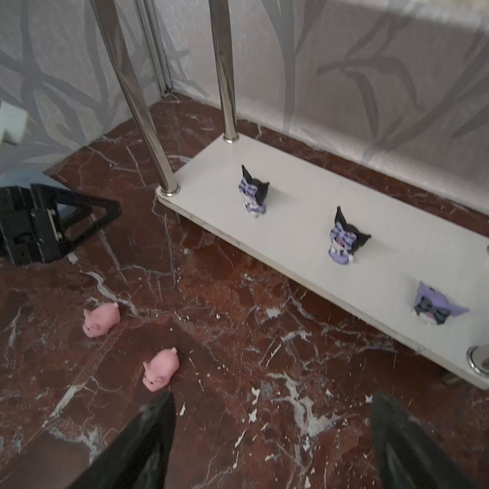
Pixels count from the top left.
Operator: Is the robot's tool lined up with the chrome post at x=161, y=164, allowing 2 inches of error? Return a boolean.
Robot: false
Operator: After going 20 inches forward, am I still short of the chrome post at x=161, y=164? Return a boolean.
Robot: false
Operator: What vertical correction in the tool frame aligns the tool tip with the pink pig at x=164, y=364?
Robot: down: 7.1 inches
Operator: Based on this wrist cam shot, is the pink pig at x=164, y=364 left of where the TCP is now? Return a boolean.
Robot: true
